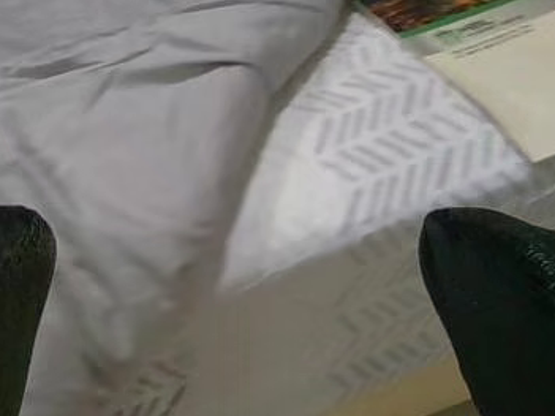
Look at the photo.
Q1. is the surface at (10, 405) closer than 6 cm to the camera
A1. no

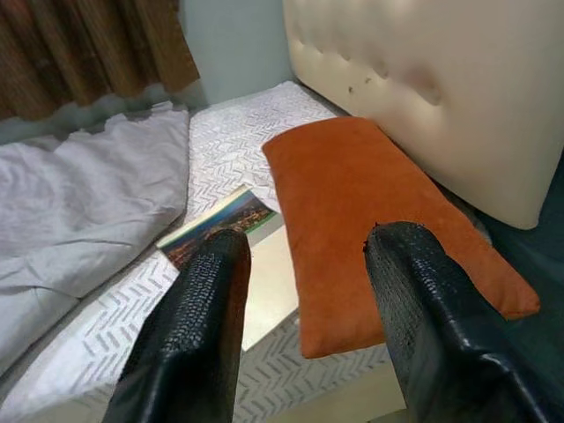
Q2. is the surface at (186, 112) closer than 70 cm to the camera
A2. no

